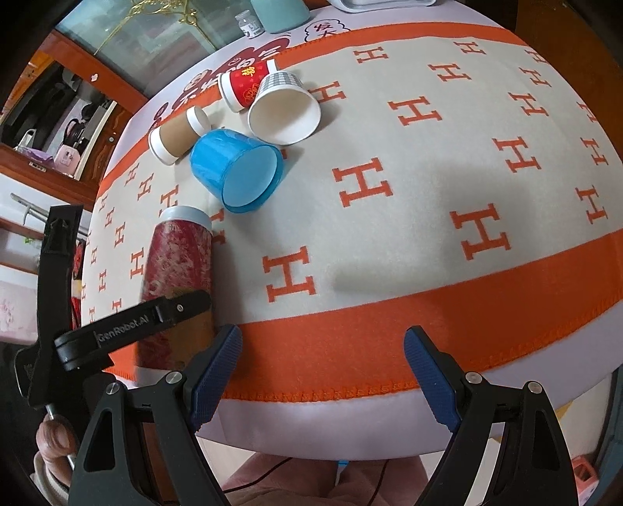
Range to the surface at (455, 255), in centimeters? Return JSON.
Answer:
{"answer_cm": 18.4}
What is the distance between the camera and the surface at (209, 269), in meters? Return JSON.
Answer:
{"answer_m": 0.229}
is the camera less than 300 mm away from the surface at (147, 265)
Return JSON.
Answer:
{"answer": true}
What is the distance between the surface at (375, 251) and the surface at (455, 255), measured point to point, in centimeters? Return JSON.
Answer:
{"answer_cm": 7.2}
